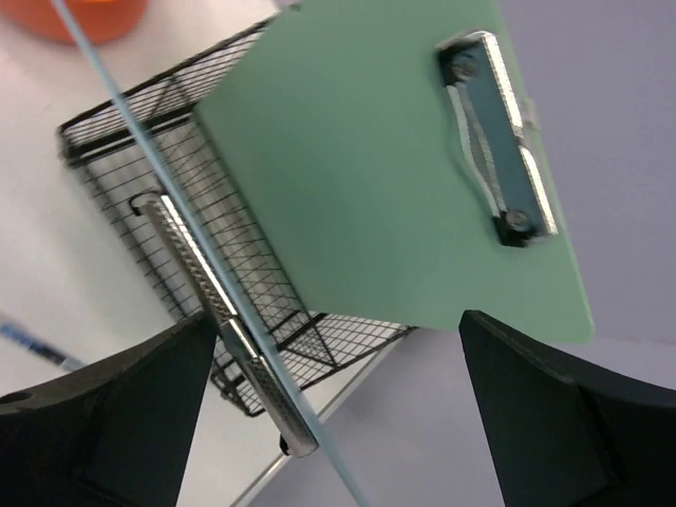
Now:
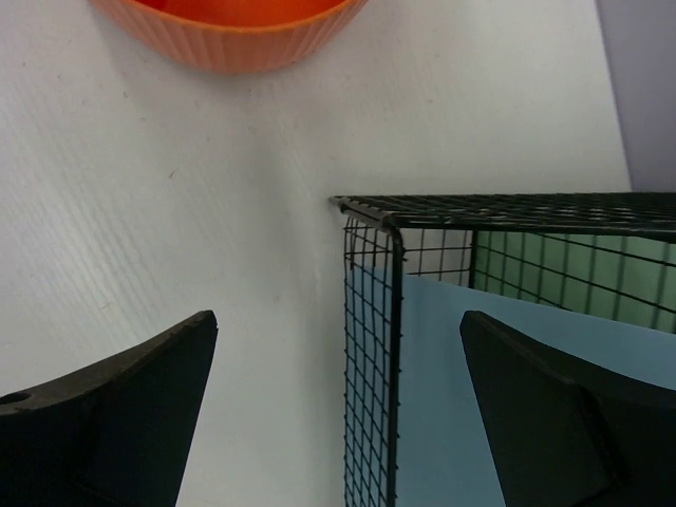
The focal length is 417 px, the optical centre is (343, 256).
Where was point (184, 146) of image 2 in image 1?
[54, 90]
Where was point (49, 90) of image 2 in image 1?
out of view
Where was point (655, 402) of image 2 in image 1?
on the gripper
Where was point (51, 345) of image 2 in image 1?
out of view
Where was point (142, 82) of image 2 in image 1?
[19, 53]
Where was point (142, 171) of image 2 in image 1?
[27, 105]
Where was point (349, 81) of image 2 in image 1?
[151, 55]
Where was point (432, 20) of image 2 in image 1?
[193, 23]
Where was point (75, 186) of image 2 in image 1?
out of view
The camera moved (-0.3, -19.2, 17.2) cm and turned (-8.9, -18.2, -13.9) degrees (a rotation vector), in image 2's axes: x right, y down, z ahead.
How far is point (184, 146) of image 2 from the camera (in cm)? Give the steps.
Match in image 1: (54, 90)
Lens distortion: small
With the camera's turn undone = (54, 90) rotated by (8.9, 18.2, 13.9) degrees = (254, -8)
Parallax in y = -8 - 146 = -154 px
Pixels from centre = -8 - 256 = -264 px
Depth = (focal length * move down - pixels from centre * move ahead) / parallax = (417 * (-19.2) - (-264) * 17.2) / (-154) = (-8006.4 - (-4540.8)) / (-154) = -3465.6 / (-154) = 22.5 cm
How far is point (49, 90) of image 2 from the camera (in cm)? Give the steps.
Match in image 1: out of view, so can't triangulate
Estimated depth: about 19.8 cm
